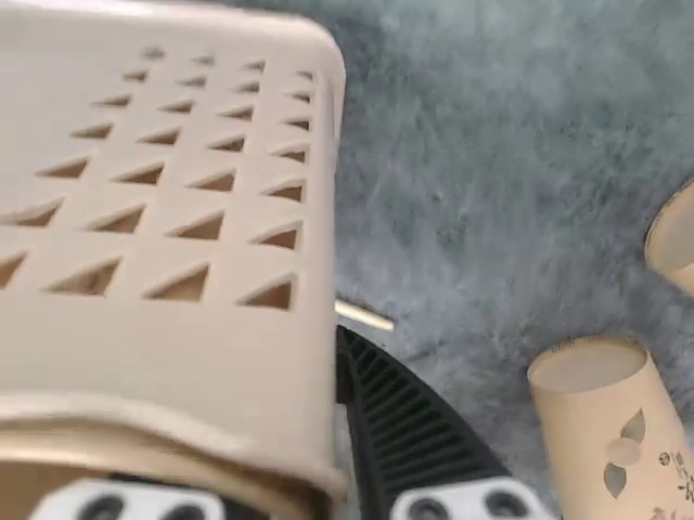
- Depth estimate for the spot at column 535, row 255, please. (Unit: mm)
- That's 241 mm.
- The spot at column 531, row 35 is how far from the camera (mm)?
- Maybe 215 mm.
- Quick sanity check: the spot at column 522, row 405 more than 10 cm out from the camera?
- yes
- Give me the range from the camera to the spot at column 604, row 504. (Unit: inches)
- The depth is 8.3 in.
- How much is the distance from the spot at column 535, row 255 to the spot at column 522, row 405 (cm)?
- About 8.3 cm.
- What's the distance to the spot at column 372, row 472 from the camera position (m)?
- I'd estimate 0.085 m.
